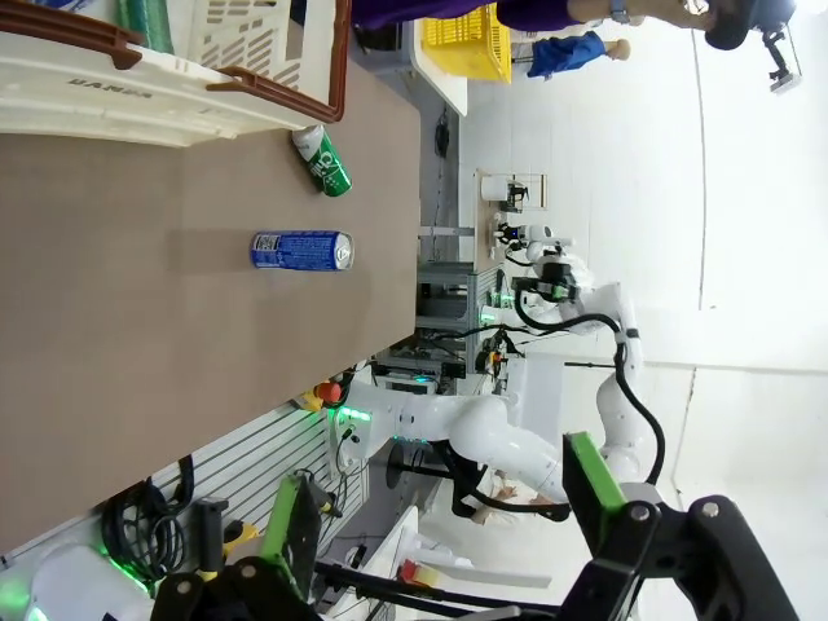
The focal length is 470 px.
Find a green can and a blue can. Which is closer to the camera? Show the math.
Green can: pixel (322, 159), depth ≈ 67.5 cm
Blue can: pixel (303, 249), depth ≈ 56.9 cm
Compare the depths: 56.9 < 67.5
Closer to the camera: blue can
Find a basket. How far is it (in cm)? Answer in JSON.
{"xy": [196, 78], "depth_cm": 23.6}
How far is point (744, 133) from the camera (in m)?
3.257
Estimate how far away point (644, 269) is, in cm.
385.9
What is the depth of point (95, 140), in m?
0.343
